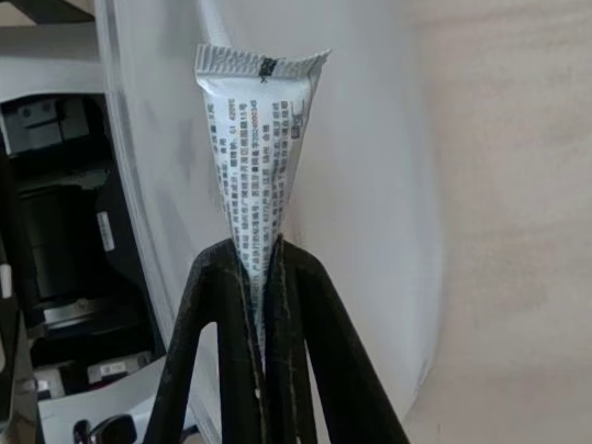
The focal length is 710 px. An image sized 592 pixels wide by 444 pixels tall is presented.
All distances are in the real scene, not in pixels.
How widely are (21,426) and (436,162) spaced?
0.317 meters

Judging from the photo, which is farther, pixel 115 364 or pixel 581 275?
pixel 115 364

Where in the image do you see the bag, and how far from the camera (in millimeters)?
[366, 173], 225 millimeters

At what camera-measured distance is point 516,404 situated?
0.214 meters

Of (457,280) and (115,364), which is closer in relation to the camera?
(457,280)

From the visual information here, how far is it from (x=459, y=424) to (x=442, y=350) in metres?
0.022

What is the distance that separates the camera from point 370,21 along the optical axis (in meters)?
0.229

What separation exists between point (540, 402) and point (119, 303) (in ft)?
2.080

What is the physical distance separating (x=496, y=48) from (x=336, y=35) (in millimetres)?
47

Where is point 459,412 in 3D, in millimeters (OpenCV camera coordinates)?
(47, 56, 214)

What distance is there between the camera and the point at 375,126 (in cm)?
22.6

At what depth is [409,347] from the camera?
0.714 feet

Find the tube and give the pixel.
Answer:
[258,163]

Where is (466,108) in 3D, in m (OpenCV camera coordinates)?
(0.049, -0.033, 0.225)

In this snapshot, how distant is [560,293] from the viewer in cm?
21.7

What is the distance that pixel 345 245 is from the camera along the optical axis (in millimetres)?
222

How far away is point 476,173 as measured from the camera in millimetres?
223

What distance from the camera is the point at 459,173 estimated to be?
0.731ft
